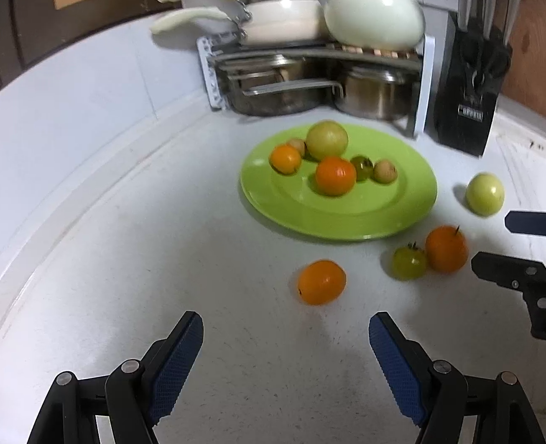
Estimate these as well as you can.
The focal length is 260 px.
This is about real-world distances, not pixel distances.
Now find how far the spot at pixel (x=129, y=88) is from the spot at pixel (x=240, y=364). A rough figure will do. About 43 cm
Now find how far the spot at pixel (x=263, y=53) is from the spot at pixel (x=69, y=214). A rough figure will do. About 39 cm
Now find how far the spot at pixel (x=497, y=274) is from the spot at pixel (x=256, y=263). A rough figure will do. About 18 cm
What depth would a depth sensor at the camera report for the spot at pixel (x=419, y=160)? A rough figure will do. About 27 cm
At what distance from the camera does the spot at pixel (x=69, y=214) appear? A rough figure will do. About 30 cm
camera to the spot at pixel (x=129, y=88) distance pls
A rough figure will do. About 33 cm
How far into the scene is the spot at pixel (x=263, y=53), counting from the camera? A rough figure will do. About 35 cm
